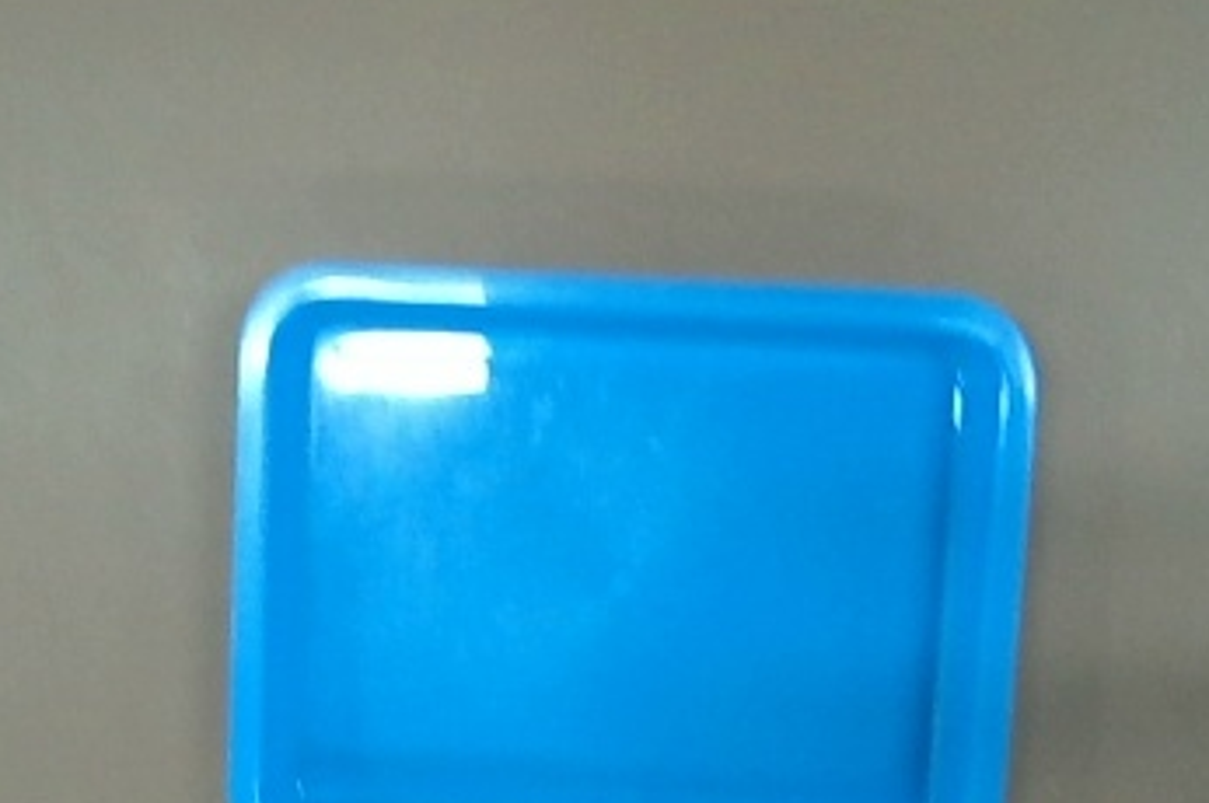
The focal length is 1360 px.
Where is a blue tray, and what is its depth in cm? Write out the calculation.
Location: (627, 574)
Endpoints: (234, 568), (1019, 607)
Size in the image = sqrt((1019 - 234)^2 + (607 - 568)^2) = 786 px
Real size ≈ 33.4 cm
Depth = focal length * real size / size in the image = 1360 * 33.4 / 786 = 57.8 cm
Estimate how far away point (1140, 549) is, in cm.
59.4
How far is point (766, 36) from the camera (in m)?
0.579
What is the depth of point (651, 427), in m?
0.594
